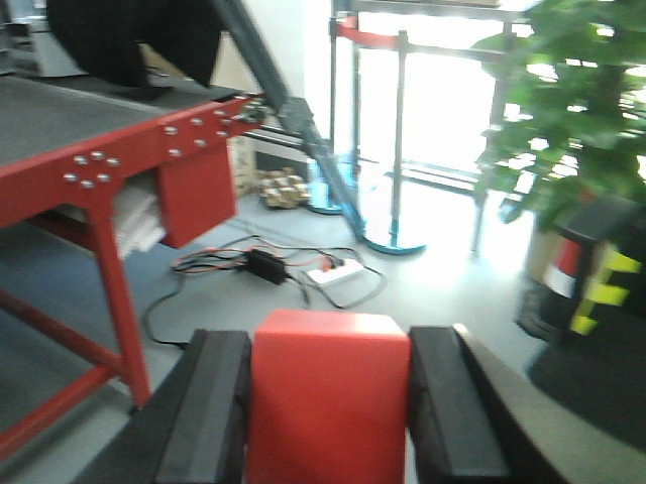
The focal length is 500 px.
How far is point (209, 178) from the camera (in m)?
1.281
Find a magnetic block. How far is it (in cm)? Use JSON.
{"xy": [330, 370], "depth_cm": 9.8}
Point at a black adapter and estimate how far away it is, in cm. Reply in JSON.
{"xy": [263, 264], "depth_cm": 197.7}
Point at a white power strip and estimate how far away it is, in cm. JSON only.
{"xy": [339, 271], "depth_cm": 201.7}
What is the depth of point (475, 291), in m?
1.891
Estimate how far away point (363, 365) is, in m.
0.098
